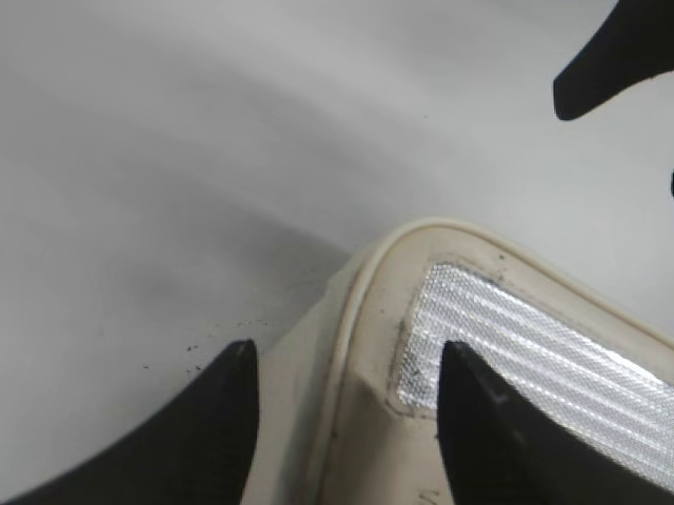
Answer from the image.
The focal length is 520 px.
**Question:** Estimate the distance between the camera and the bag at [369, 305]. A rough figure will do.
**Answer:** 15 cm

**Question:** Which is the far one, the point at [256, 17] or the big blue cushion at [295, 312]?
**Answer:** big blue cushion not found

